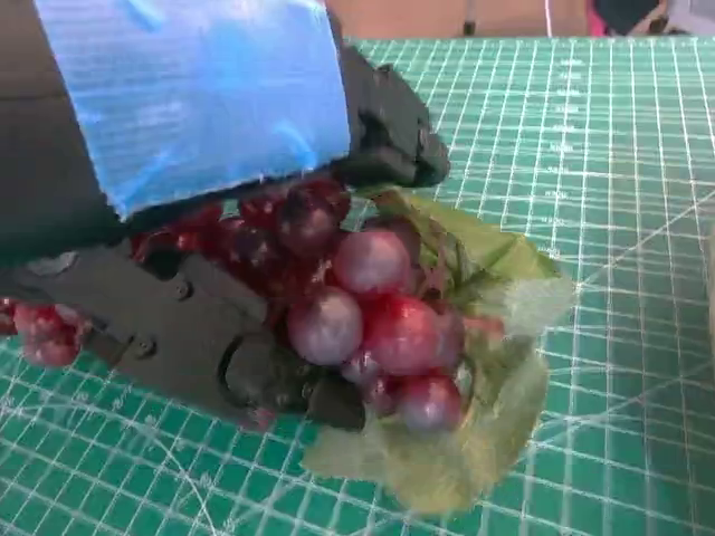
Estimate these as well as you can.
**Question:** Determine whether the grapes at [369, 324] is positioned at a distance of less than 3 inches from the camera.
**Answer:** no

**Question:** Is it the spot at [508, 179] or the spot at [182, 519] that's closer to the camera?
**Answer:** the spot at [182, 519]

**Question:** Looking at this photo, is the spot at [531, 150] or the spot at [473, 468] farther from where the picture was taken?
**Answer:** the spot at [531, 150]

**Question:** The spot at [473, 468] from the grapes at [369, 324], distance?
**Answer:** 2.0 inches

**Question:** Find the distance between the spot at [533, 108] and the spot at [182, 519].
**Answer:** 9.2 inches

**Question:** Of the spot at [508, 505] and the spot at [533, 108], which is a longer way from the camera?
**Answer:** the spot at [533, 108]

